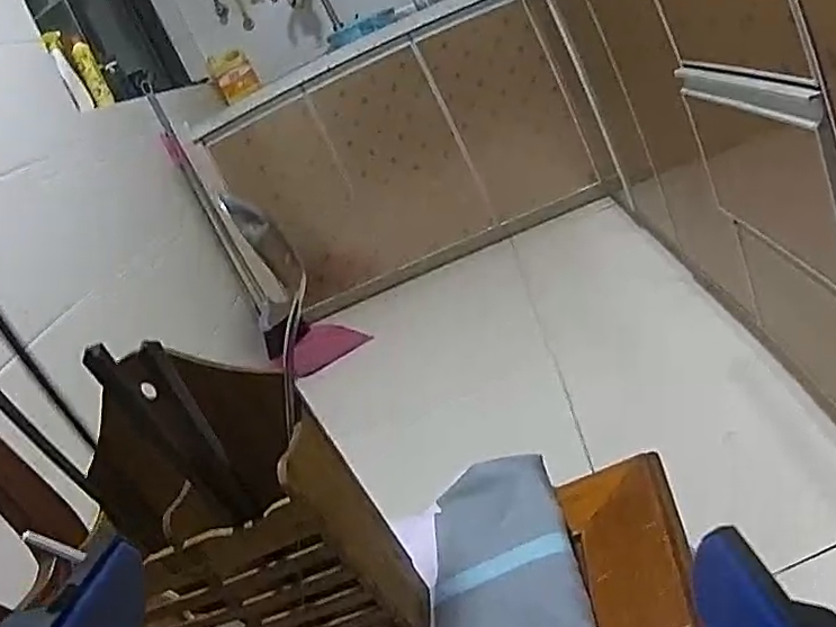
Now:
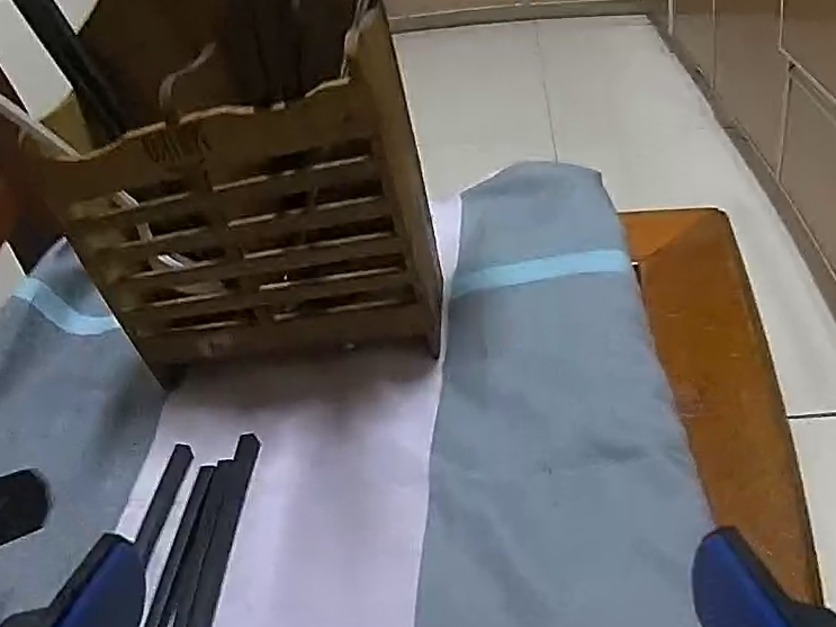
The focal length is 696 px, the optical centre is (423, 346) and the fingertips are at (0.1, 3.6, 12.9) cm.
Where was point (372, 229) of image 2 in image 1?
[346, 587]
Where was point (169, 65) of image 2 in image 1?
[166, 496]
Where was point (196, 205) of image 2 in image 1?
[216, 594]
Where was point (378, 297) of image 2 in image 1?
out of view
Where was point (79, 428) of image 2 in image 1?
out of view
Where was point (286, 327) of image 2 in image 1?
out of view
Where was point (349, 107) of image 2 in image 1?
[296, 517]
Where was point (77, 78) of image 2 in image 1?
[99, 501]
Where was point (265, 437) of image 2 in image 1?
out of view
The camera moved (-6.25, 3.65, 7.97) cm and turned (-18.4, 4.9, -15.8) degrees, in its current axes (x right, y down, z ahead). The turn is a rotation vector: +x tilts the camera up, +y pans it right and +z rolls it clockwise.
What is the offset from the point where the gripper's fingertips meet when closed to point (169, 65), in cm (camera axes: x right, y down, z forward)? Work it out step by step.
In image 1: (166, 496)
Lens distortion: too large to triangulate
Estimated depth ≈ 26.8 cm
Right of the camera ≈ -11.0 cm
Down from the camera ≈ -12.1 cm
From the fingertips = (right, down, depth) − fingertips = (-11.0, -12.1, 26.8) − (0.1, 3.6, 12.9) = (-11.1, -15.7, 13.9) cm
Between the fingers? no
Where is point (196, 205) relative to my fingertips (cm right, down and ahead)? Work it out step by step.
In image 1: (216, 594)
Lens distortion: too large to triangulate
Estimated depth ≈ 24.8 cm
Right of the camera ≈ -8.6 cm
Down from the camera ≈ -5.3 cm
From the fingertips = (right, down, depth) − fingertips = (-8.6, -5.3, 24.8) − (0.1, 3.6, 12.9) = (-8.7, -8.9, 11.9) cm
Between the fingers? no
